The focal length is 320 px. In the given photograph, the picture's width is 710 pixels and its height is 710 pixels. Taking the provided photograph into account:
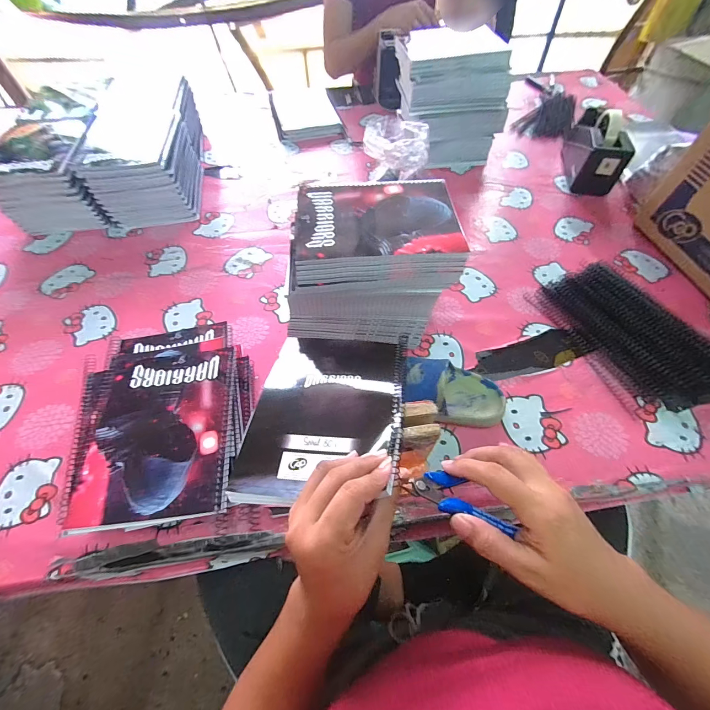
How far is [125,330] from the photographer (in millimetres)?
524

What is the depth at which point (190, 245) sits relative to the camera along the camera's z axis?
2.066ft

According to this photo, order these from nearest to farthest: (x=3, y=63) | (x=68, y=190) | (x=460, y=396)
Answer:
(x=460, y=396)
(x=68, y=190)
(x=3, y=63)

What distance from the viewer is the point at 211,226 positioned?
2.170 ft

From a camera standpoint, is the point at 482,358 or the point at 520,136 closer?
the point at 482,358

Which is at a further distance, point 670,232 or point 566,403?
point 670,232

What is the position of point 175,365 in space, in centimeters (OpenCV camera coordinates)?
(-23.4, 1.4, 42.1)

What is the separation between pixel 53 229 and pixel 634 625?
3.288 ft

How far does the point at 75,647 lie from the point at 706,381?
5.512ft

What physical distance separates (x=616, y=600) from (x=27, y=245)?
3.250 feet

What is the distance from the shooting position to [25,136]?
2.084ft

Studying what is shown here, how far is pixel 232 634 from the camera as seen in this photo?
44.6 cm

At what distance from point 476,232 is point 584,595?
0.596 meters

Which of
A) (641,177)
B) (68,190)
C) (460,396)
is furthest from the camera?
(641,177)

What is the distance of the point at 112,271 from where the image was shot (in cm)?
59.5

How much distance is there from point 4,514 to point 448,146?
97.7 cm

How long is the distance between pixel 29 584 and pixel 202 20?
1819mm

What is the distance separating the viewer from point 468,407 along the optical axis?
431 millimetres

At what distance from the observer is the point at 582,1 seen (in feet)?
4.626

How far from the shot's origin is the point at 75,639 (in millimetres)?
1001

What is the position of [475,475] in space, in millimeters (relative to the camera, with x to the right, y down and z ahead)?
(92, 92, 247)

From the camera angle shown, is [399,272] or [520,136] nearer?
[399,272]

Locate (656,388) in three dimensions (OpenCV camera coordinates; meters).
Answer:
(0.414, 0.046, 0.444)
